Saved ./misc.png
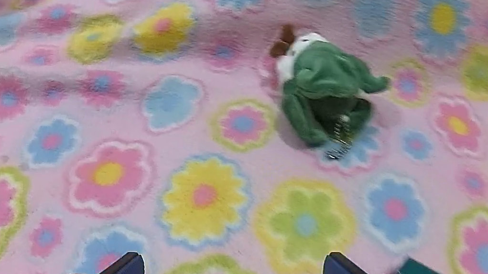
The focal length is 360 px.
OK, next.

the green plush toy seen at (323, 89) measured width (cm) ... 8
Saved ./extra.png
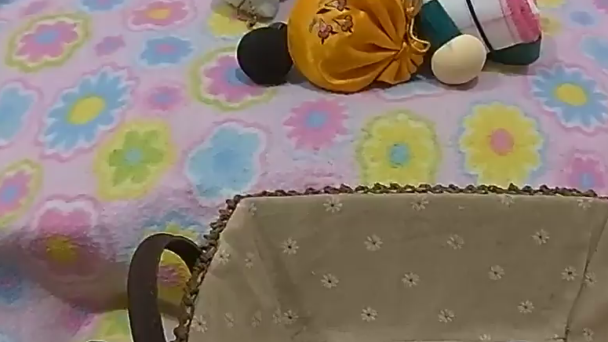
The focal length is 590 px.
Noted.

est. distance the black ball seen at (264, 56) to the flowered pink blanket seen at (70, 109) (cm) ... 14
